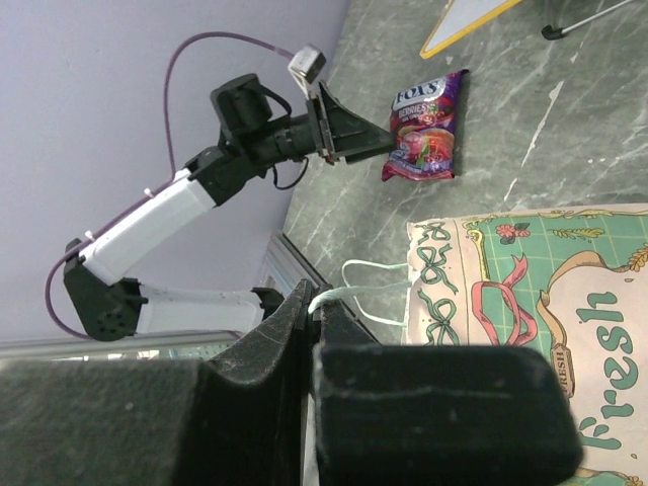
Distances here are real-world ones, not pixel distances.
| distance the spot at (237, 158) to the spot at (58, 110) | 0.373 m |
| Euclidean the spot at (271, 51)–the spot at (161, 247) | 0.471 m |
| d(the spot at (557, 110), the spot at (152, 79)) | 0.650 m |
| the spot at (152, 79) range from camera | 0.709 m |
| nearest pick (the spot at (135, 330), the spot at (161, 247)) | The spot at (135, 330) |
| viewer distance to the spot at (557, 110) | 0.436 m |
| the spot at (271, 51) depth (from camera) | 0.788 m |
